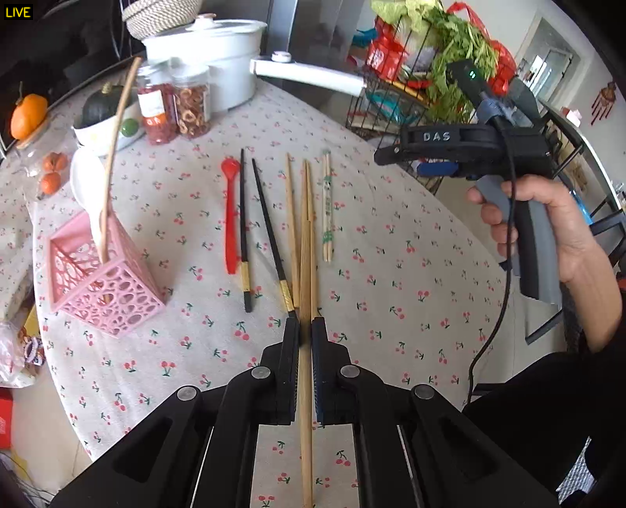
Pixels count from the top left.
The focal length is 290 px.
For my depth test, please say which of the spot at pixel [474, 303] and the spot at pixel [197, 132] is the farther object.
Of the pair the spot at pixel [474, 303] and the spot at pixel [197, 132], the one farther out is the spot at pixel [197, 132].

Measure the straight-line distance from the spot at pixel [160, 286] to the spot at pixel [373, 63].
Measured in 3D, the distance from the spot at pixel [160, 286] to the spot at pixel [373, 63] is 571 millimetres.

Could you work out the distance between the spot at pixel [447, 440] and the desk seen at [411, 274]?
In the real scene, the spot at pixel [447, 440] and the desk seen at [411, 274] are separated by 250 millimetres, point to point.

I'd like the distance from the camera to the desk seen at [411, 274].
The camera is separated from the desk seen at [411, 274] by 271 millimetres.

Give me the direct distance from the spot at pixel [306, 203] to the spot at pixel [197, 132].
The direct distance between the spot at pixel [306, 203] and the spot at pixel [197, 132] works out to 233 millimetres.

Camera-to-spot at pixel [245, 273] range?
The spot at pixel [245, 273] lies at roughly 236 millimetres from the camera.

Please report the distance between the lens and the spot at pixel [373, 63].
The spot at pixel [373, 63] lies at roughly 372 millimetres from the camera.

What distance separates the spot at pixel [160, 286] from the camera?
From where the picture was taken, the spot at pixel [160, 286] is about 217 millimetres away.

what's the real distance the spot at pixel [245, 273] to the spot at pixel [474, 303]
In the real scene, the spot at pixel [245, 273] and the spot at pixel [474, 303] are separated by 293 millimetres, point to point.

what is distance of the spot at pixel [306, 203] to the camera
The range from the camera to the spot at pixel [306, 203] is 294 millimetres.

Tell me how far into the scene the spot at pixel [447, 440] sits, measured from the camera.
From the viewpoint of this photo, the spot at pixel [447, 440] is 41 millimetres away.

